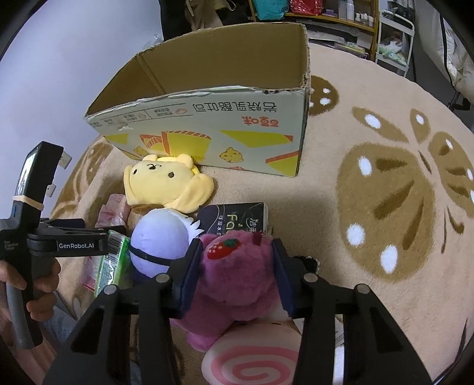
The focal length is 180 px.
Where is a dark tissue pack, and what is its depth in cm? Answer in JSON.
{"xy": [234, 217], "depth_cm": 15.6}
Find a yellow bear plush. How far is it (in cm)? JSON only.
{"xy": [166, 183], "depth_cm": 17.2}
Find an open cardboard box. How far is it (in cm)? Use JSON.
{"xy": [207, 124], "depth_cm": 13.3}
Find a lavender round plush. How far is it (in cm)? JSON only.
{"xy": [160, 240], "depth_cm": 13.7}
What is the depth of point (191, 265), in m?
0.086
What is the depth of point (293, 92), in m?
0.086
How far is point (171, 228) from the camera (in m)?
0.145
